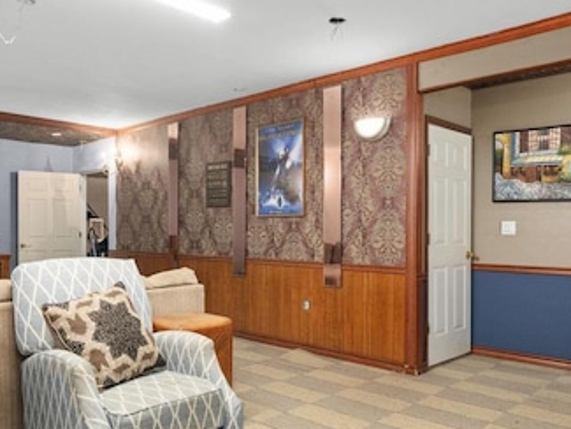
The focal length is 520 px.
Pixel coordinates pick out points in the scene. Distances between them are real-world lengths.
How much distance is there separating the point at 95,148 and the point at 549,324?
6.06 metres

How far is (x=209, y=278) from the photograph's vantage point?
18.7 feet

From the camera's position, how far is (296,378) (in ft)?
12.9

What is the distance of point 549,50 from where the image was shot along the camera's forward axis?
11.7 ft

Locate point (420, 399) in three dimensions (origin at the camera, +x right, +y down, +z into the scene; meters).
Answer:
(0.89, 1.24, 3.53)

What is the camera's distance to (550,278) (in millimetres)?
4522

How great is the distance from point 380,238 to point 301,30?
1.76m

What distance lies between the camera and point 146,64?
4230 millimetres

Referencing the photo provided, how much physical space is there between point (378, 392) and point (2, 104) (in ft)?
16.3

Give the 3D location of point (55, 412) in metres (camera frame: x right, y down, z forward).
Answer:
(-0.93, 0.80, 2.00)

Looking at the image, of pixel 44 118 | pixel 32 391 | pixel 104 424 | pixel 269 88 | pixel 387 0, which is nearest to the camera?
pixel 104 424

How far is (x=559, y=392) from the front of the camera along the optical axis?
12.3ft

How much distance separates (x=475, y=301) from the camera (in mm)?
4886

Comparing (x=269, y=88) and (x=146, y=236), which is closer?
(x=269, y=88)

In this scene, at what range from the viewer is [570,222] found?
4.47m

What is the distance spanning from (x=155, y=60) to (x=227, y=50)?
645 mm

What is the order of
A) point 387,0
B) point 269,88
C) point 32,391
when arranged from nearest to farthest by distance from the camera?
point 32,391 < point 387,0 < point 269,88

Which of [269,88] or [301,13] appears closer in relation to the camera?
[301,13]

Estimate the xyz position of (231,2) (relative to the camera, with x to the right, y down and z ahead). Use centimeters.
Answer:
(-34, -126, 309)

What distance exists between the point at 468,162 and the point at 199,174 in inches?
110

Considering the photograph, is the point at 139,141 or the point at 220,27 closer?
the point at 220,27

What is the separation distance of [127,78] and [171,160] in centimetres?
161

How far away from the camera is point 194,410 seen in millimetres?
2054
